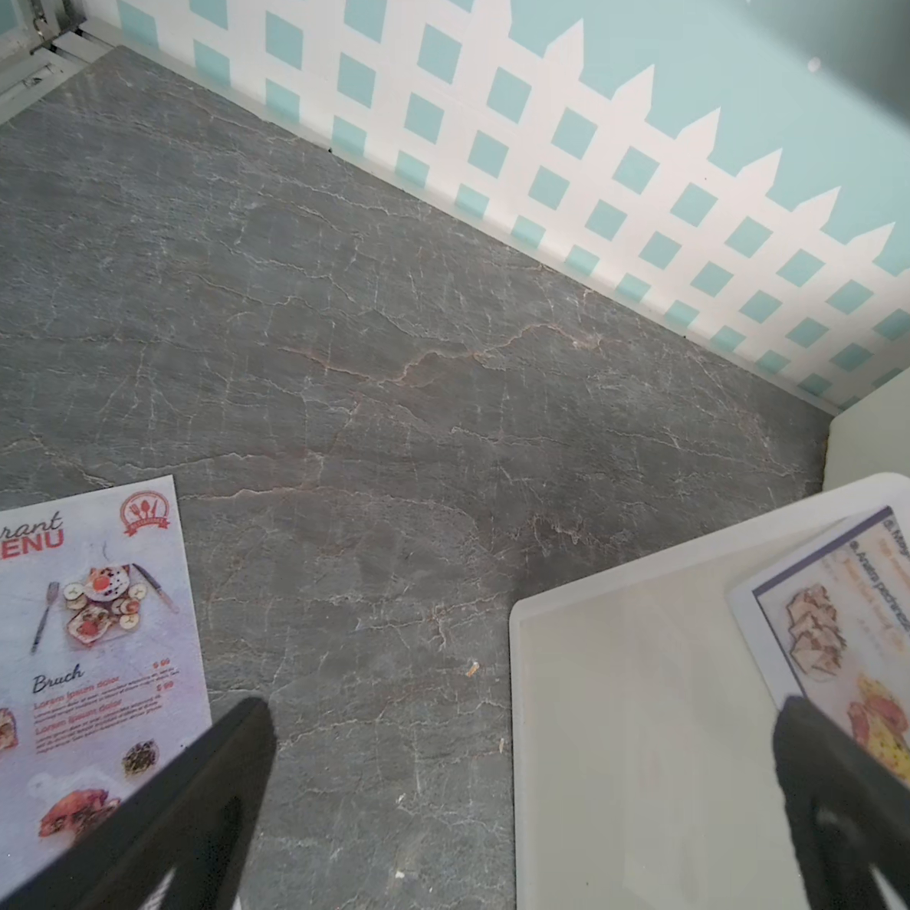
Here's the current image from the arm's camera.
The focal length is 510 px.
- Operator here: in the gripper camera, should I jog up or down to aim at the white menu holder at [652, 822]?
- Down
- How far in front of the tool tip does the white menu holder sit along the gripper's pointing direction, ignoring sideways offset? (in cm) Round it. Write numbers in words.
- Six centimetres
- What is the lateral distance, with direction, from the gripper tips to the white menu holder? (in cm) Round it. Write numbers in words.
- Right five centimetres
